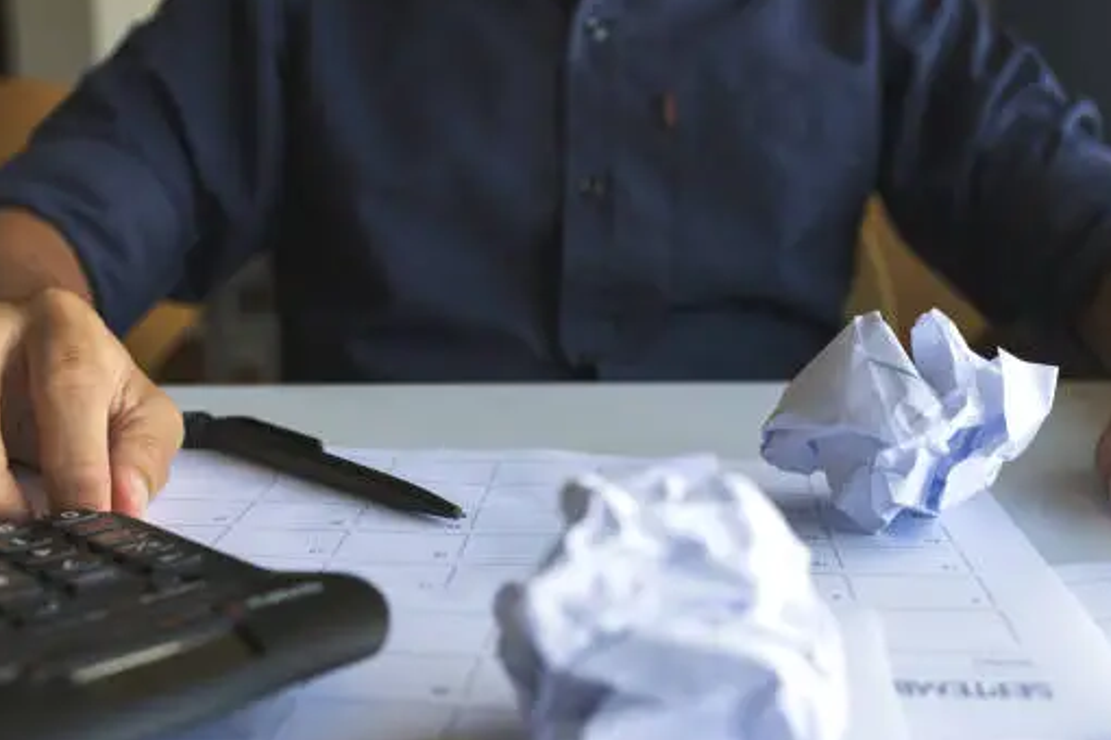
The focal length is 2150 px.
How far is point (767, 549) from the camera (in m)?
0.463
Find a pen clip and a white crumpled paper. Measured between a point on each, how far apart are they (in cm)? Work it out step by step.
Pen clip: at (247, 429), depth ≈ 66.3 cm
White crumpled paper: at (672, 640), depth ≈ 44.0 cm
Difference in the image plane ≈ 12.8 cm
Depth difference = 66.3 − 44.0 = 22.3 cm
Total distance = √(difference in the image plane² + depth difference²) = √(12.8² + 22.3²) = 25.7 cm
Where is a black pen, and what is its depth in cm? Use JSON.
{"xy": [310, 462], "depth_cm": 63.4}
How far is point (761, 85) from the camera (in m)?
0.919
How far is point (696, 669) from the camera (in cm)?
44.1
